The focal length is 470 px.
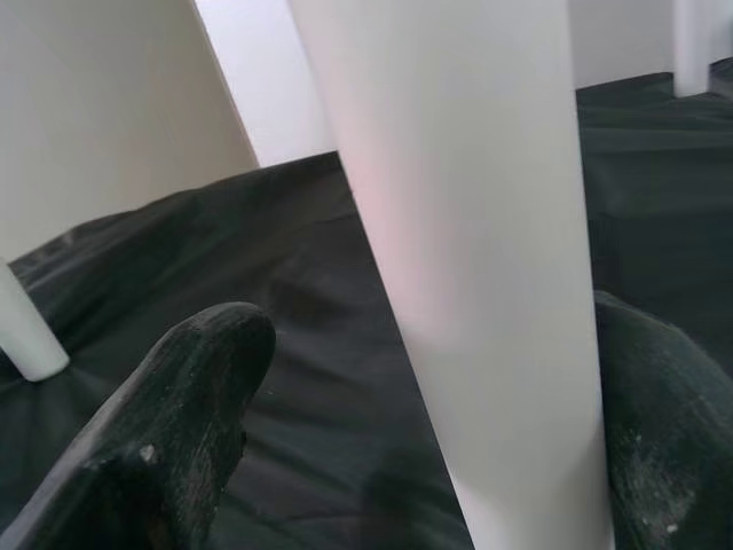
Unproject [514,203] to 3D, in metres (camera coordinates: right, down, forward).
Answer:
(0.018, -0.008, 0.057)

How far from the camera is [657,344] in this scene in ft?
0.225

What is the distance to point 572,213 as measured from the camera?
0.061 meters

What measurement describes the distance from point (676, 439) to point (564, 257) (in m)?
0.027

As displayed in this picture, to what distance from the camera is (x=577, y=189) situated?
0.199ft

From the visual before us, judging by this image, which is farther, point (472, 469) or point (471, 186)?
point (472, 469)

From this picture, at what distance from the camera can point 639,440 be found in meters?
0.065

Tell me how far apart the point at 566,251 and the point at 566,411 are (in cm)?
2.4

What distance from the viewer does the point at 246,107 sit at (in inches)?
29.25

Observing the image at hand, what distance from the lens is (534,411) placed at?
6.7 centimetres

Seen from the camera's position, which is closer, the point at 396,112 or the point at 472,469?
the point at 396,112

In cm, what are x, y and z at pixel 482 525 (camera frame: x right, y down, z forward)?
(2.1, 4.6, 8.2)

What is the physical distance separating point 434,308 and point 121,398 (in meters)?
0.044

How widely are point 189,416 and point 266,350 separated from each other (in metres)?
0.027

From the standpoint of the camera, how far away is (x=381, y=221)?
6.2 cm

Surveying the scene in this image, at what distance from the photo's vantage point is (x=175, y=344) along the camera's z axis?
7.2 centimetres

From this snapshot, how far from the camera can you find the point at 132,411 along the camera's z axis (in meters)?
0.060

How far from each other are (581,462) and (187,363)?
6.1cm

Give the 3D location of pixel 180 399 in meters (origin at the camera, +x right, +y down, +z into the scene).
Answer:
(-0.026, 0.018, 0.064)
